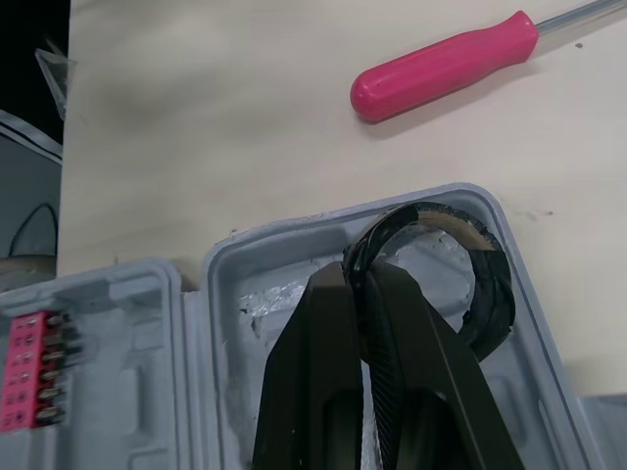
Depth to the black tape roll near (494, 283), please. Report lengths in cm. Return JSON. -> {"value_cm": 8.5}
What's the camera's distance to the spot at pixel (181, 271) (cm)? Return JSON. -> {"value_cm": 18.5}
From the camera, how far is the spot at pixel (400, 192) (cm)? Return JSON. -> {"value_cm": 18.5}
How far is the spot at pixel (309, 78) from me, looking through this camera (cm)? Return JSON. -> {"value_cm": 22.0}
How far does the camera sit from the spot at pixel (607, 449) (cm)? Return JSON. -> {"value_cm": 11.8}
